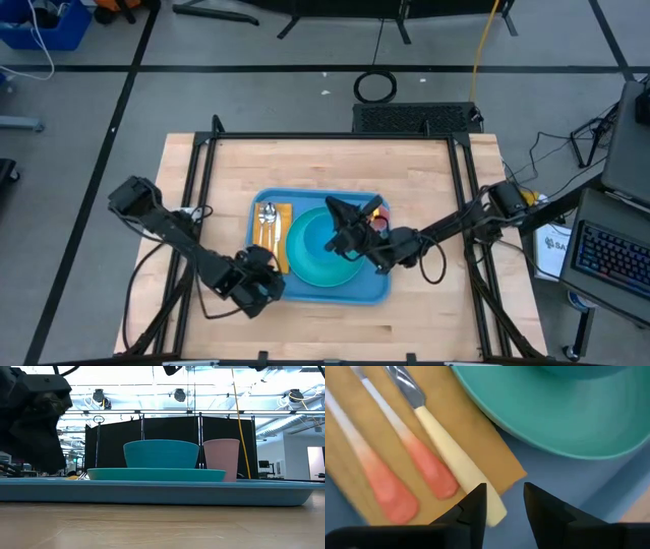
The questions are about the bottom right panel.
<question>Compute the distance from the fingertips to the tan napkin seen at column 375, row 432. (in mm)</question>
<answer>The separation between the fingertips and the tan napkin seen at column 375, row 432 measures 98 millimetres.</answer>
